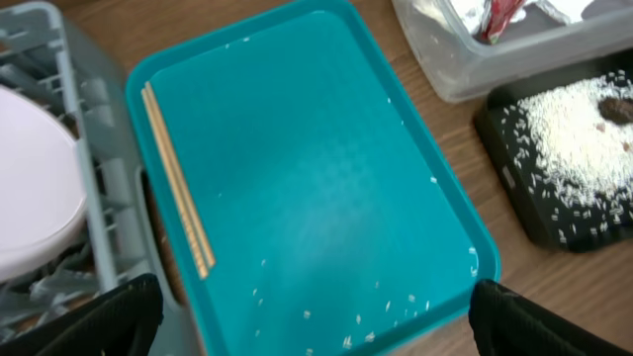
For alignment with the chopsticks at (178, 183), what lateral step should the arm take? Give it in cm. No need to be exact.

Left by 15 cm

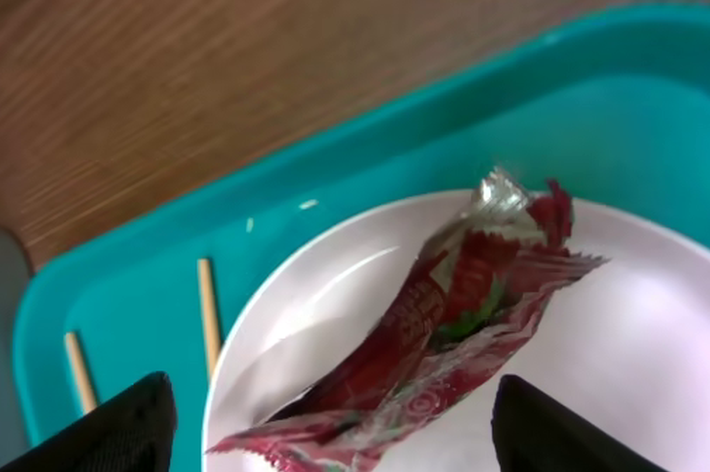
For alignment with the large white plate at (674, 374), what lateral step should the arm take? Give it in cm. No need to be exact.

Right by 10 cm

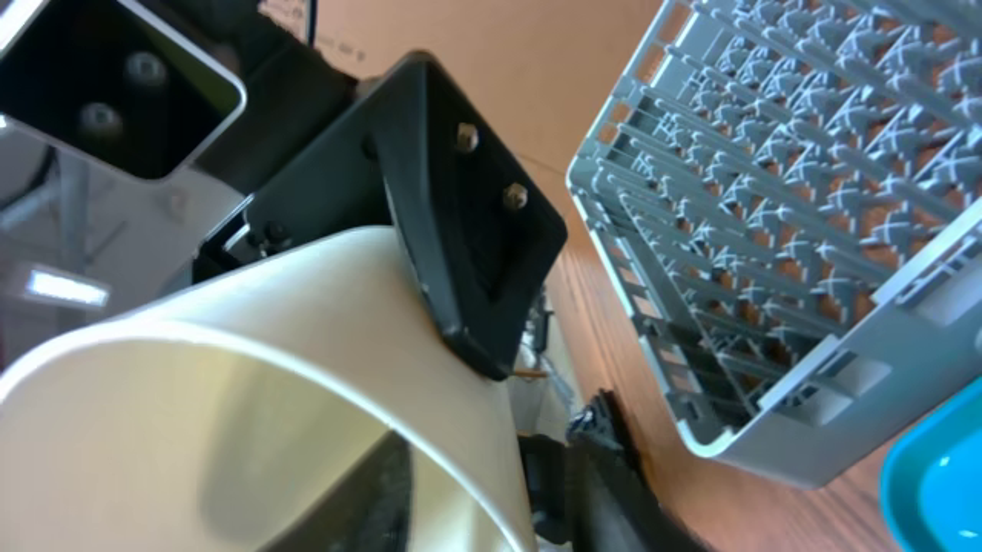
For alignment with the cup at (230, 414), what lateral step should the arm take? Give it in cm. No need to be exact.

Left by 6 cm

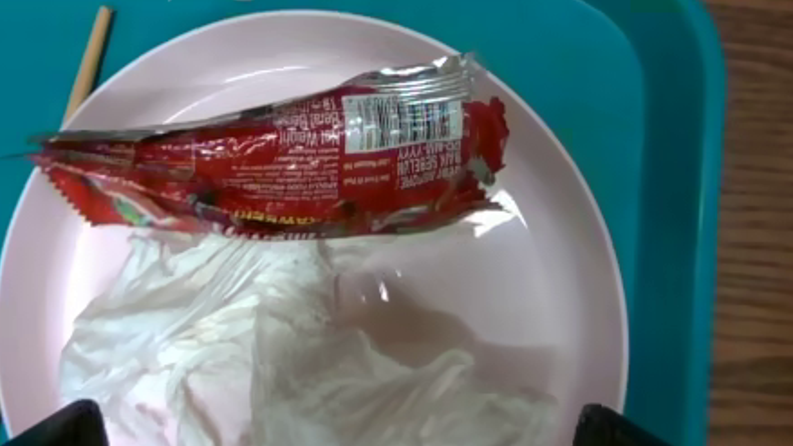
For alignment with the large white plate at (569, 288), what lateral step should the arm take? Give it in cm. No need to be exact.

Right by 6 cm

